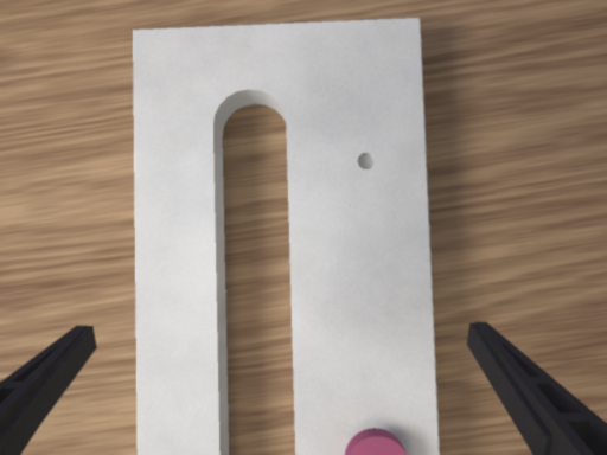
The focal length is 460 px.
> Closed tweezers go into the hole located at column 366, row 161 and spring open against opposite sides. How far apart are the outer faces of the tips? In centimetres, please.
0.7
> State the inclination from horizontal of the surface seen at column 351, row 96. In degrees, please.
0
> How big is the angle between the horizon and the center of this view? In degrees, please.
87
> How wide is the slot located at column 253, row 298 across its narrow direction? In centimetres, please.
2.8
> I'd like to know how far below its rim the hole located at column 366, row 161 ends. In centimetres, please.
0.4
